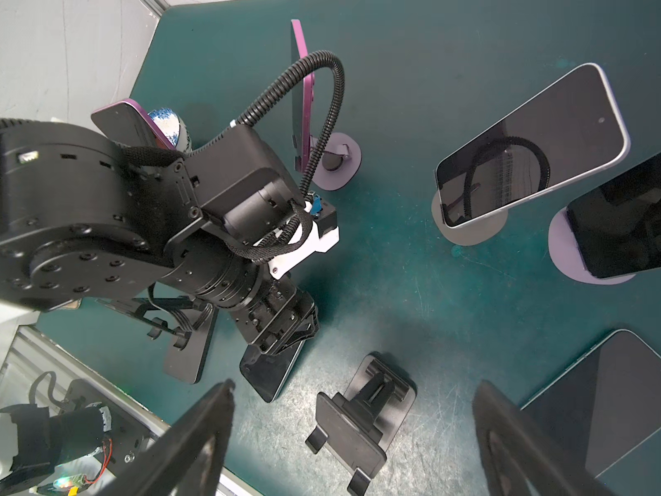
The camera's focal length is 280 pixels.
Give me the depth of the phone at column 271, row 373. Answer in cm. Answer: 39.0 cm
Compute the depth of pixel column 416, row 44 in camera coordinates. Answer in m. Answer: 0.413 m
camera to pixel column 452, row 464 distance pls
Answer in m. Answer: 0.291 m
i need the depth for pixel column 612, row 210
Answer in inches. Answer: 10.1 in
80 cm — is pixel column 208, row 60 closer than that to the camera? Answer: yes
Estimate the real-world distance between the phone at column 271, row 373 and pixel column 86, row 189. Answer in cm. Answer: 31.8 cm
